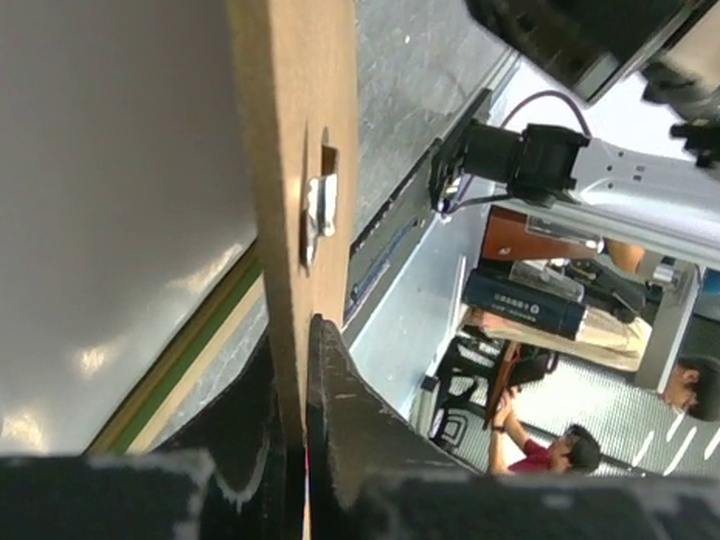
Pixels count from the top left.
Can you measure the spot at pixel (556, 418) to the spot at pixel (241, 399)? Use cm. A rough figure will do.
Around 456 centimeters, point to point.
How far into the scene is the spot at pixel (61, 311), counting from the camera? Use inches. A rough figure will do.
About 10 inches.
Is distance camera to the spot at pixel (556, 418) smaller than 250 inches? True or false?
true
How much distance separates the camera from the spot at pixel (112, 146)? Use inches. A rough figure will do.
Around 10 inches.
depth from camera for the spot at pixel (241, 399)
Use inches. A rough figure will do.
Around 4 inches.
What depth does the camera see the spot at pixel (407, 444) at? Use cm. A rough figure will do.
8 centimeters from the camera.
